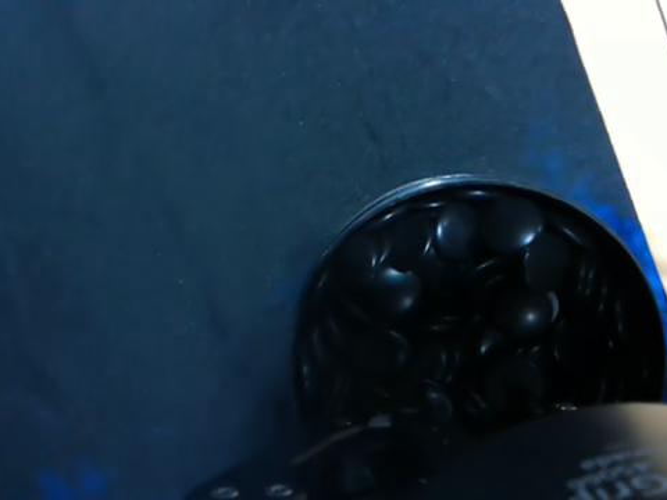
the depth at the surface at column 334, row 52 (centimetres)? 25.5
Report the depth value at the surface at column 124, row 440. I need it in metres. 0.283
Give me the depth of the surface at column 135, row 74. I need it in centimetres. 26.2
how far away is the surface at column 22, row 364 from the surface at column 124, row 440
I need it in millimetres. 55
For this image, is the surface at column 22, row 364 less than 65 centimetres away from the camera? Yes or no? yes
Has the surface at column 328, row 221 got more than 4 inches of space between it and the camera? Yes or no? yes
